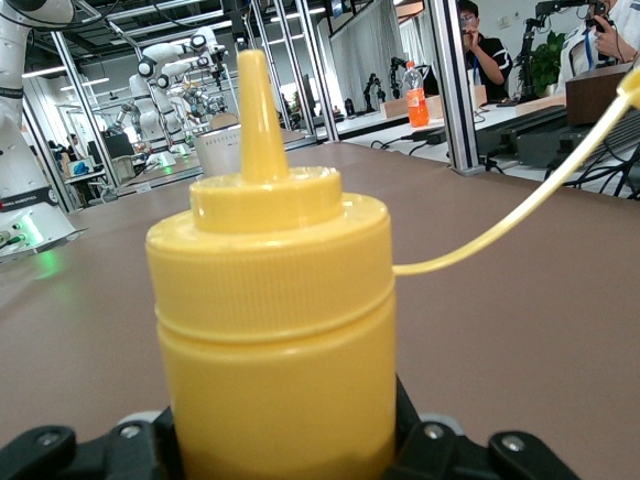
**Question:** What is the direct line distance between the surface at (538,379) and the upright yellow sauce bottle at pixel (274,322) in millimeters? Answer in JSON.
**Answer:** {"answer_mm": 227}

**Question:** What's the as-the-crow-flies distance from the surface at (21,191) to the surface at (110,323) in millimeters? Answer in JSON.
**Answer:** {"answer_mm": 817}

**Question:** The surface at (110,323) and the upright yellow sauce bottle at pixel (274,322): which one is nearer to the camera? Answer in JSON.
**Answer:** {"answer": "upright yellow sauce bottle at pixel (274,322)"}

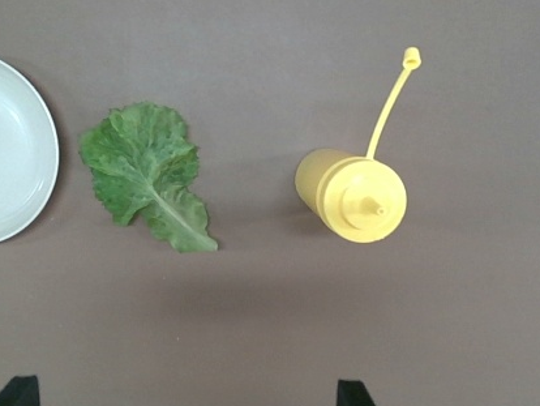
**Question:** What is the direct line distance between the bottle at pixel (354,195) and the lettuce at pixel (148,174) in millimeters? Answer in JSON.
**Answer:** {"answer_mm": 229}

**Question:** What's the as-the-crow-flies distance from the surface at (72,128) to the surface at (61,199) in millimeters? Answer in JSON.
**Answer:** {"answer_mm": 76}

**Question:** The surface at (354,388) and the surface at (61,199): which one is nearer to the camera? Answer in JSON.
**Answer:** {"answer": "surface at (354,388)"}

